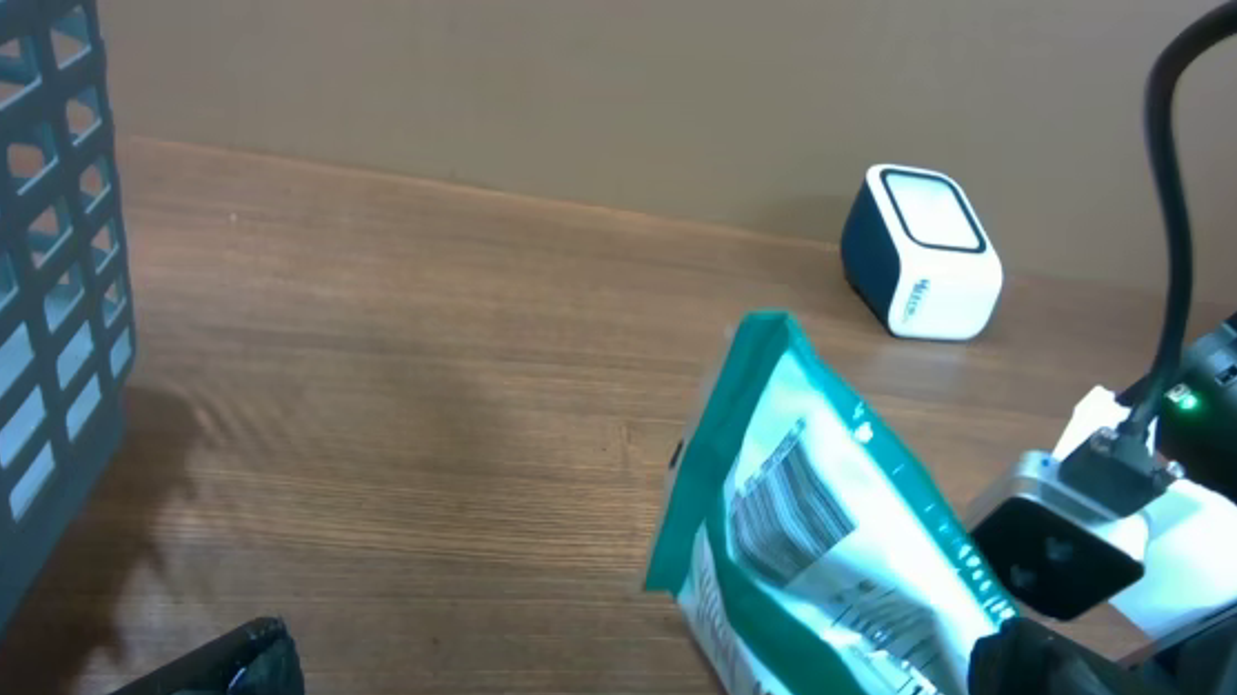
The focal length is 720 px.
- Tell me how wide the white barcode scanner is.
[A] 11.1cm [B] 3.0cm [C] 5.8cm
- [A]
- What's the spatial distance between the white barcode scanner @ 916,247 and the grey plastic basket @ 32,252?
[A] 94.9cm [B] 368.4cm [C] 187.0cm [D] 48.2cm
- [D]
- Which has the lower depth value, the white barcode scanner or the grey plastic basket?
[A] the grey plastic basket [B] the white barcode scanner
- [A]
